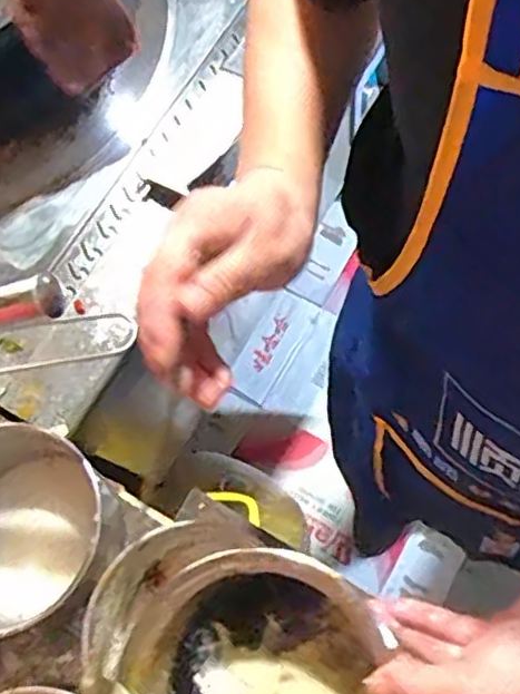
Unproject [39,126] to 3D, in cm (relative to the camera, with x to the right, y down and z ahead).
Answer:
(-22.4, -22.8, 75.1)

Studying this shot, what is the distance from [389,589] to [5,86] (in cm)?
105.8

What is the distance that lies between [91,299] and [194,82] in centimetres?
30.0

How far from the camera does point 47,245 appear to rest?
790 millimetres

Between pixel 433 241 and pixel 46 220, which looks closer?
pixel 433 241

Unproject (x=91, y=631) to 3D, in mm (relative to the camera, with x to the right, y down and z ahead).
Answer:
(-120, 206, 534)

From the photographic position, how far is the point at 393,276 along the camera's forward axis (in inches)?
15.32

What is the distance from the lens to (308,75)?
0.437m

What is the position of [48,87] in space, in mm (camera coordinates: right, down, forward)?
(-209, -260, 727)

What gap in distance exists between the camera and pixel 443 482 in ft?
1.721

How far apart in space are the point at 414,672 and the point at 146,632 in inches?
6.12

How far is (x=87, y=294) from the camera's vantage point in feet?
2.361

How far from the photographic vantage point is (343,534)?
1.384 m

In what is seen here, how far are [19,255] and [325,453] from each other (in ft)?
2.655

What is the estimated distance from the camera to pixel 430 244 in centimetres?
34.5

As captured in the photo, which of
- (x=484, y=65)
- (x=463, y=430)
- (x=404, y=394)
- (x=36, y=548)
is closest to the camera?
(x=484, y=65)

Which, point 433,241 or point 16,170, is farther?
point 16,170

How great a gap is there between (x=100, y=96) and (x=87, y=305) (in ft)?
0.791

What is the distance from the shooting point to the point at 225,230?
1.225 ft

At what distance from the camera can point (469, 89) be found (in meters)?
0.267

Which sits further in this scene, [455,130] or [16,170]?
[16,170]

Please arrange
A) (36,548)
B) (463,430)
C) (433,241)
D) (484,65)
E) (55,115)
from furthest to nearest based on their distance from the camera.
(55,115), (36,548), (463,430), (433,241), (484,65)

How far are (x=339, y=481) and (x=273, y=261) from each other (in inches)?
43.22
